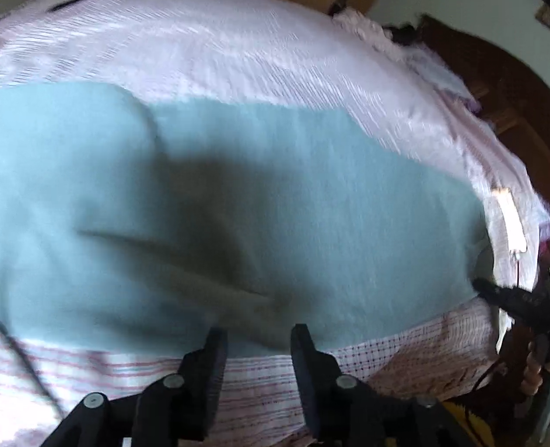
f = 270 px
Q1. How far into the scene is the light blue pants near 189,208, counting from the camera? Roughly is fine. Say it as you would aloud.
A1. six inches

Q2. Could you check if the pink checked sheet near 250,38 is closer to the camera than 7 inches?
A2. no

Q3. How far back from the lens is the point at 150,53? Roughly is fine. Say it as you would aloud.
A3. nine inches

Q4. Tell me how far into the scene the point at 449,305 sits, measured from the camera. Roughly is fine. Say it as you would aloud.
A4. nine inches

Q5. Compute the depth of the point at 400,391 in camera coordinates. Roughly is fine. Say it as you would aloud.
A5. seven inches

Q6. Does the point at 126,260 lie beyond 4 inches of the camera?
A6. yes

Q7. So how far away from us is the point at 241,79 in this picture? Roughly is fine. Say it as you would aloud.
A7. ten inches

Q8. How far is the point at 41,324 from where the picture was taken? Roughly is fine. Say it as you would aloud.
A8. four inches

